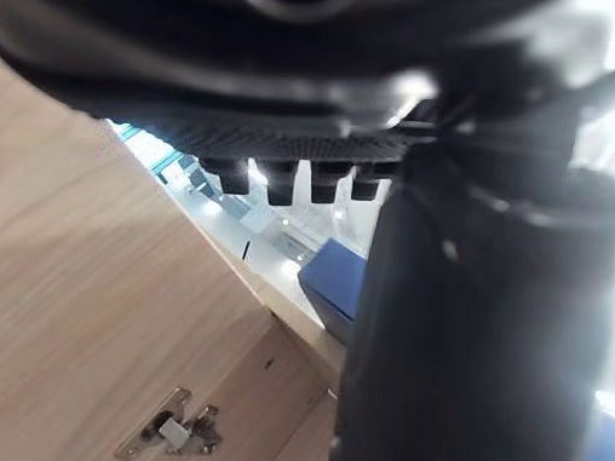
Input: need distance the spot at (311,335) to the spot at (76,455)
I need it in meters. Roughly is fine.
Output: 0.18 m
Input: Tell me the distance from the viewpoint to the spot at (311,335). I need it in meters. Roughly is fine.
Output: 0.30 m
Input: Quick one: depth of the spot at (76,455)? I need it in meters. Roughly is fine.
Output: 0.23 m
Input: What depth does the camera see the spot at (331,332) at? I need it in meters. Roughly is fine.
Output: 0.29 m
Input: Along the camera's optical axis, how much farther is the spot at (239,442) than the spot at (79,329)? I need it in meters. Roughly is fine.
Output: 0.18 m
